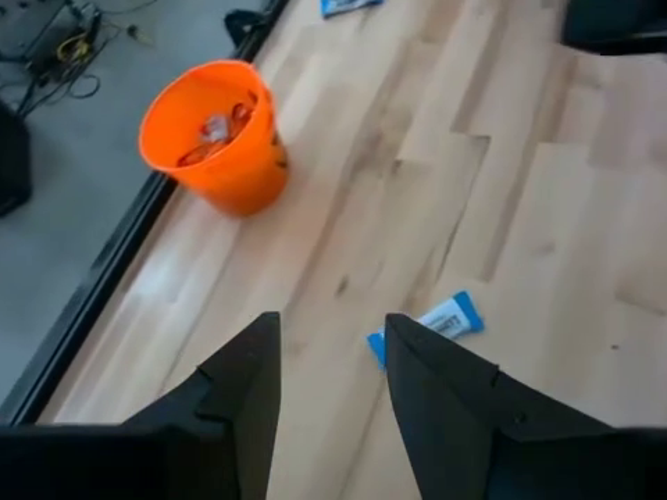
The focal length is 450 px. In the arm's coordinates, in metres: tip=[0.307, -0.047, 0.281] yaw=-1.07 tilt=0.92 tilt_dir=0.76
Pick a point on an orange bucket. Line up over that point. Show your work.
Orange bucket: at (238, 175)
Spot straight below the gripper: (428, 458)
Offset right in the image ≈ -0.145 m
Offset up in the image ≈ 0.263 m
Image right, in the arm's axes = (cos(yaw), sin(yaw)) = (cos(-1.07), sin(-1.07)) = (0.480, -0.877)
Image up, in the arm's axes = (-sin(yaw), cos(yaw)) = (0.877, 0.480)
Move = offset right × image right + offset up × image up = -0.145 × (0.480, -0.877) + 0.263 × (0.877, 0.480) = (0.161, 0.253) m
Goal = tip + move = (0.307, -0.047) + (0.161, 0.253) = (0.468, 0.206) m
Distance to move = √(0.161² + 0.253²) = 0.300 m
Lined up to begin with (within 0.02 m)? 0.300 ≥ 0.02, so no
